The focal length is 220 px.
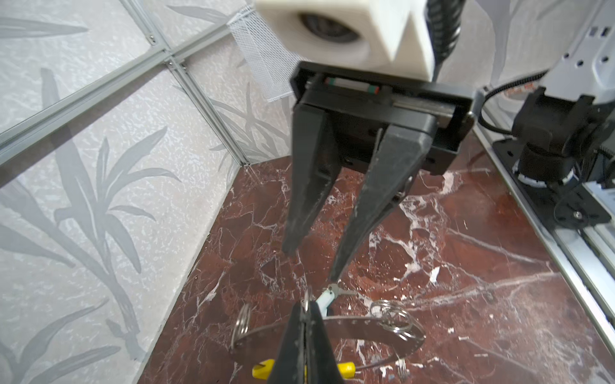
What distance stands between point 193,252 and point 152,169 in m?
0.234

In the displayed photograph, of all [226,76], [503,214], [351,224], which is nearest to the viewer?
[351,224]

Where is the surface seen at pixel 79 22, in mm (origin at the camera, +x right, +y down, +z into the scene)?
(-479, -333, 453)

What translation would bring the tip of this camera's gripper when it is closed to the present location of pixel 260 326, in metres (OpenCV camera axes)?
(-0.085, 0.182, 0.304)

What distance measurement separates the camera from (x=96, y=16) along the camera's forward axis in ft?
1.580

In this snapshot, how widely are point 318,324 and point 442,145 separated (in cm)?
10.7

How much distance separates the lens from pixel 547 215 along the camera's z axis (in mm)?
334

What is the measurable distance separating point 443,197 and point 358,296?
0.245m

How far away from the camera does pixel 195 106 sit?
2.314 feet

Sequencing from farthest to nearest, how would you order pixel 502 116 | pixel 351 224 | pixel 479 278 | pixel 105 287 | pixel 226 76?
pixel 226 76 > pixel 502 116 > pixel 105 287 > pixel 479 278 > pixel 351 224

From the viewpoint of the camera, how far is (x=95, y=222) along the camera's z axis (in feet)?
1.419

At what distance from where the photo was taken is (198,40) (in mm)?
575

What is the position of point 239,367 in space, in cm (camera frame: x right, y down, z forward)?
(-11.5, 28.1, 36.6)

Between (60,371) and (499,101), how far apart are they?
3.360 ft

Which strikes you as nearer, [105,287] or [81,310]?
[81,310]

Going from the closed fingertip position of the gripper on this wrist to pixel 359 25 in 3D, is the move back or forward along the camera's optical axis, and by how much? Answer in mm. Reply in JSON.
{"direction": "back", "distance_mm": 42}

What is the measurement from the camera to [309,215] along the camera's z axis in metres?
0.133

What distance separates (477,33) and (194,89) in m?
0.776

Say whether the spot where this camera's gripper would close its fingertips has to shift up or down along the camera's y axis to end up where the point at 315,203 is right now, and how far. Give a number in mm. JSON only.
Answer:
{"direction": "up", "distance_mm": 44}

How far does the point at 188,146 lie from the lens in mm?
665

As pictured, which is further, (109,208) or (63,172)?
(109,208)

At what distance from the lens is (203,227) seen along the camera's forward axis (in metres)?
0.650

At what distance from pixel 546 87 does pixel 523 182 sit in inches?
6.15

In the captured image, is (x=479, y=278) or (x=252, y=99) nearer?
(x=479, y=278)

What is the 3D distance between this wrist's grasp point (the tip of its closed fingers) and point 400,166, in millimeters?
76

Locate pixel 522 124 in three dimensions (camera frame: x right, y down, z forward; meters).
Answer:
(0.318, -0.092, 0.316)

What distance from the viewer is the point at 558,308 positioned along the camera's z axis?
0.271 meters
